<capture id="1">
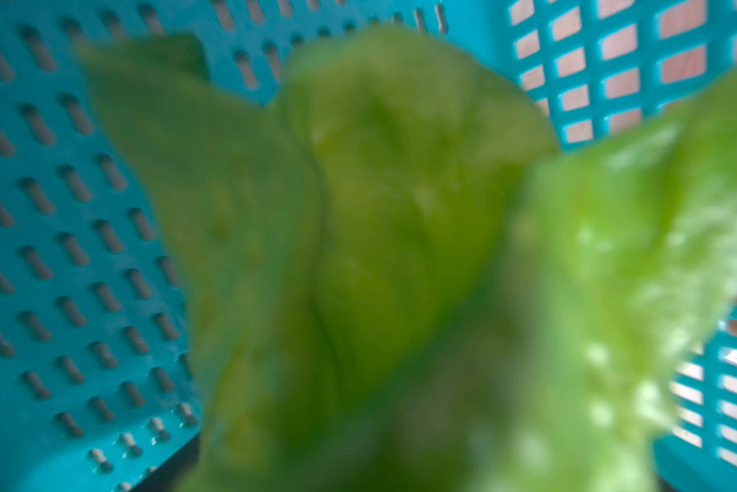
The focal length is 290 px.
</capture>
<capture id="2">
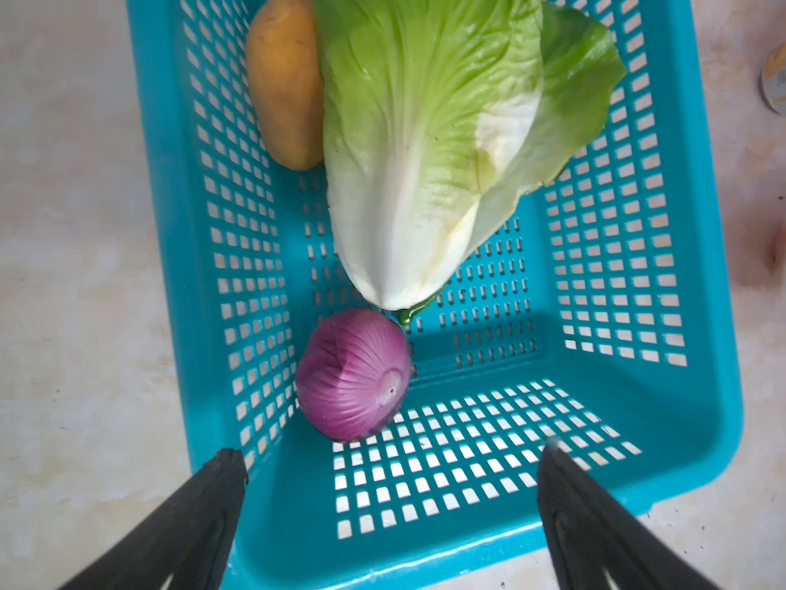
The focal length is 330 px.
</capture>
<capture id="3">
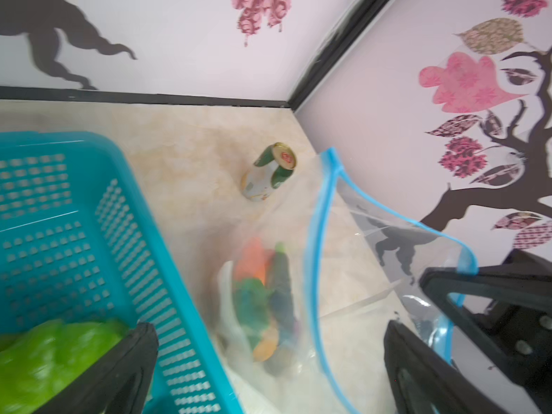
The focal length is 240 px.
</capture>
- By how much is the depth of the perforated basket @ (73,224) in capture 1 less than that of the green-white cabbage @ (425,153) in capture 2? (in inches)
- 2.9 inches.
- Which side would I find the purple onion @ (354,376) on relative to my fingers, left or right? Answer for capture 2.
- Left.
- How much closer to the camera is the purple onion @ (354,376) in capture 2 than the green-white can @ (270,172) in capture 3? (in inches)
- 9.0 inches.
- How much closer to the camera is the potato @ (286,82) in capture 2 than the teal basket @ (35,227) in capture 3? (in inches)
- 3.7 inches.
